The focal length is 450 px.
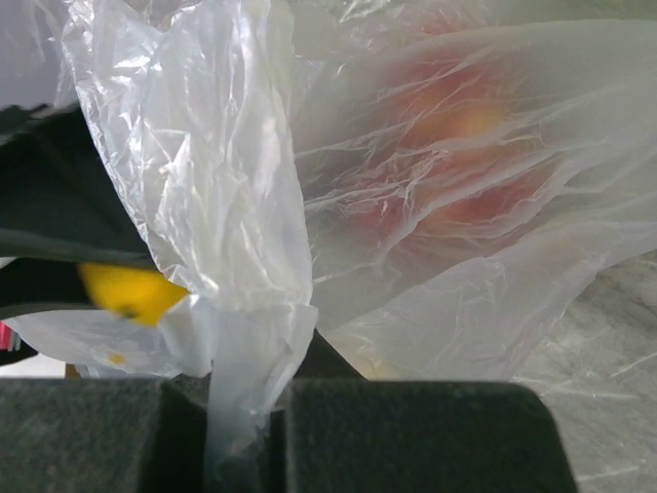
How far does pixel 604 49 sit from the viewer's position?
251mm

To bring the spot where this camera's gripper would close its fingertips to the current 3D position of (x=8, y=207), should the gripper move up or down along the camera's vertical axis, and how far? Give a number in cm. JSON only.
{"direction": "up", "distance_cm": 3.1}

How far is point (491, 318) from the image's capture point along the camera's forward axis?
0.278 m

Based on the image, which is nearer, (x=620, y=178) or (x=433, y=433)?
(x=433, y=433)

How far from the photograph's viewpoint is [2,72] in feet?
1.945

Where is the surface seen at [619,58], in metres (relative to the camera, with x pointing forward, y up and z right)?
(0.249, 0.103, 0.158)

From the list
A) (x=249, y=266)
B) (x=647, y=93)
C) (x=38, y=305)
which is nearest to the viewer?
(x=249, y=266)

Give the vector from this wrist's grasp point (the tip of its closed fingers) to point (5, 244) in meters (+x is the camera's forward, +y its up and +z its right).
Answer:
(-0.002, 0.018, -0.097)

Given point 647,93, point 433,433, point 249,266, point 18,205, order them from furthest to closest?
point 647,93, point 18,205, point 249,266, point 433,433

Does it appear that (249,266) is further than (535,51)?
No

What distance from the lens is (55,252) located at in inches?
6.06

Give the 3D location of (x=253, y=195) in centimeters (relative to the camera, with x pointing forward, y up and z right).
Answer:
(9.5, 1.1, -1.6)

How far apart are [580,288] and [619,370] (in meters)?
0.052

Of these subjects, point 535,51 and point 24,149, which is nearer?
point 24,149

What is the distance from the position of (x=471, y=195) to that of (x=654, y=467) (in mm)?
184

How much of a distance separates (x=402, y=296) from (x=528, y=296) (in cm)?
7.5

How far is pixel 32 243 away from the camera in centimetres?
14.9

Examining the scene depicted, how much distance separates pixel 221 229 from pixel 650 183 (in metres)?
0.255

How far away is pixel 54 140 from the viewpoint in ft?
0.542

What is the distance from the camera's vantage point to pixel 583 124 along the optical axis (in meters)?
0.258

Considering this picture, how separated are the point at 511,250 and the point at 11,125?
260 mm

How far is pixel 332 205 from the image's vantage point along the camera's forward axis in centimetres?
26.4

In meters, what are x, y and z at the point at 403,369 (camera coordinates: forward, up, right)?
(0.267, -0.073, 0.044)

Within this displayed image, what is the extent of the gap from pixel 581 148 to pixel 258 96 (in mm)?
229

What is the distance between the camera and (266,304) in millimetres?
92

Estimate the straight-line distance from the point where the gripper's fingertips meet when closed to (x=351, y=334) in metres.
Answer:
0.125

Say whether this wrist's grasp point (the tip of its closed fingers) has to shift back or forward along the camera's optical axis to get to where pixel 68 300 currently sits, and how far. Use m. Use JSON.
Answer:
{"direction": "forward", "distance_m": 0.056}
